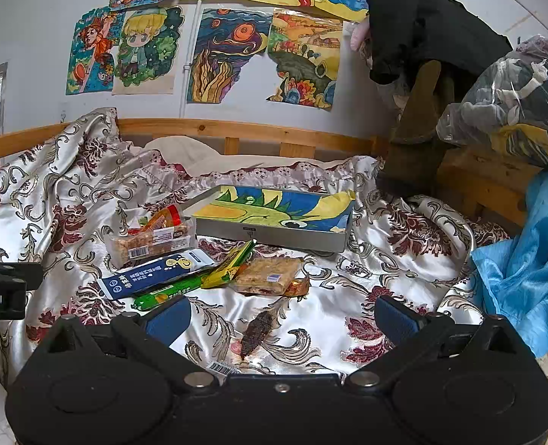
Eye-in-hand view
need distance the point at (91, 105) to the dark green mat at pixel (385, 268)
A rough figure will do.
Not in this picture
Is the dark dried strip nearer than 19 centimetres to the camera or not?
No
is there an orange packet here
Yes
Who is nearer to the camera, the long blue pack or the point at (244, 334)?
The point at (244, 334)
